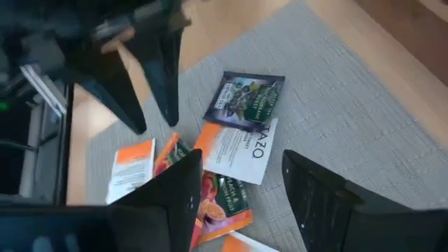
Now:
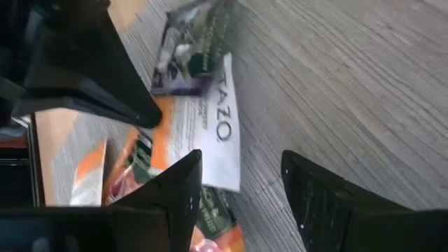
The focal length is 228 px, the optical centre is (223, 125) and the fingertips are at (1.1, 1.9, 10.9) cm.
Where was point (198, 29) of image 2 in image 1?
[252, 93]
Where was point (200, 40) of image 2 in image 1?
[256, 101]
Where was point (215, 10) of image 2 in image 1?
[267, 88]
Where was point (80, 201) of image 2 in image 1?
[122, 181]
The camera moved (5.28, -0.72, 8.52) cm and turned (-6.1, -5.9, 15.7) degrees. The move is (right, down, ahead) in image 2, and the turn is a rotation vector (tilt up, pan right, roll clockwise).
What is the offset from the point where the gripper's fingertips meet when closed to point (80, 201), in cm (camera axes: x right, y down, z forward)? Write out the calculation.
In image 1: (122, 181)
Lens distortion: small
Corrected for the turn = (122, 181) rotated by (6.1, 5.9, -15.7) degrees = (165, 175)
Parallax in x = 165 - 80 = 85 px
Pixels from centre = 165 - 223 = -58 px
Depth = (focal length * move right - pixels from centre * move ahead) / parallax = (228 * 5.28 - (-58) * 8.52) / 85 = (1203.84 - (-494.16)) / 85 = 1698 / 85 = 20.0 cm
Right of the camera ≈ -12.8 cm
Down from the camera ≈ 6.8 cm
From the fingertips = (right, down, depth) - fingertips = (-12.8, 6.8, 20.0) - (1.1, 1.9, 10.9) = (-13.9, 4.9, 9.1) cm
Between the fingers? no
